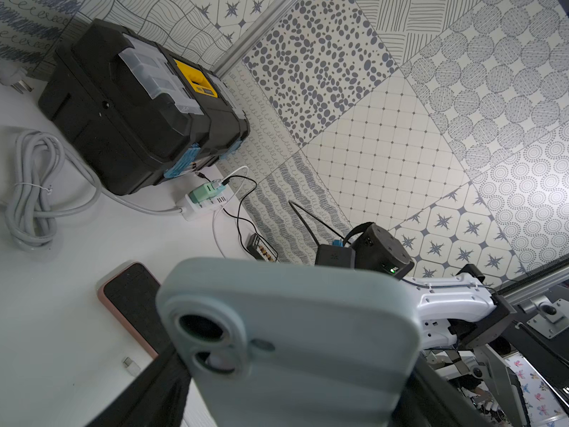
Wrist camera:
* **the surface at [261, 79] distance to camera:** 73.0 centimeters
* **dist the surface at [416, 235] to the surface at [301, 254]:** 35.8 centimeters
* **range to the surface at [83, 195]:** 35.7 centimeters
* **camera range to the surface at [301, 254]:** 80.6 centimeters
